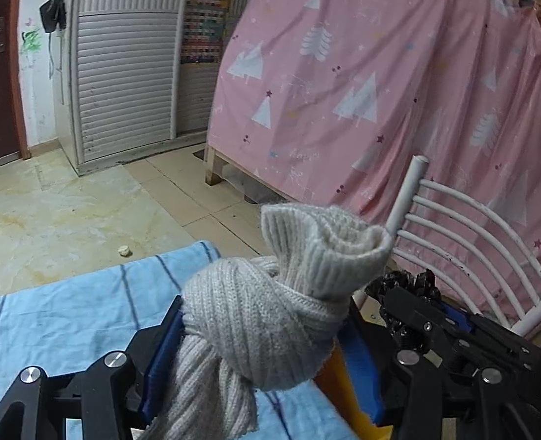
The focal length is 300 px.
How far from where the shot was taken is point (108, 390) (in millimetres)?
59

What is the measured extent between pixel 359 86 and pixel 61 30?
1.64m

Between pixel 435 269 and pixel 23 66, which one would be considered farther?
pixel 23 66

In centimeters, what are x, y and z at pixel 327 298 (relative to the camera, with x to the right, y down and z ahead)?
(1.8, 2.4, 9.0)

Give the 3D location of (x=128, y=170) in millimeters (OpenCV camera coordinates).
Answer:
(-935, -334, 1838)

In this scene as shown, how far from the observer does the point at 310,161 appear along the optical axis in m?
1.33

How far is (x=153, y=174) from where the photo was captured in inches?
72.98

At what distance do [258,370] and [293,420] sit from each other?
16.4 cm

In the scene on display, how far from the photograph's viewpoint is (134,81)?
164.0 cm

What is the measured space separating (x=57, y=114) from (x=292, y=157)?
173.5 cm

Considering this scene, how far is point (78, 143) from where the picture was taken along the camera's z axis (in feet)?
5.17

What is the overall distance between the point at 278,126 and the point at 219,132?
396 millimetres

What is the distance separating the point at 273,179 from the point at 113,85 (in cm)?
116.2

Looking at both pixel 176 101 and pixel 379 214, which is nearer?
pixel 379 214

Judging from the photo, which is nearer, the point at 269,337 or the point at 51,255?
the point at 269,337

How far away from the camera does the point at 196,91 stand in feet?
6.86

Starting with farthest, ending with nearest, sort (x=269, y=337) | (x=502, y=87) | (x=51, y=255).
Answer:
(x=51, y=255) → (x=502, y=87) → (x=269, y=337)

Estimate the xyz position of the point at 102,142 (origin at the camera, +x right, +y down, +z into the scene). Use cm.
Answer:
(-108.8, -50.5, 171.0)

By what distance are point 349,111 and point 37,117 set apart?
2.18 m

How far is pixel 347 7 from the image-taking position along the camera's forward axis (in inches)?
41.36

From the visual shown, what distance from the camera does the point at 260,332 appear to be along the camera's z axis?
3.32 inches

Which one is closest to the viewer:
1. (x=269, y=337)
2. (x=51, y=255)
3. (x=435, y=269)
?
(x=269, y=337)

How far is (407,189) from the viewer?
49.6cm
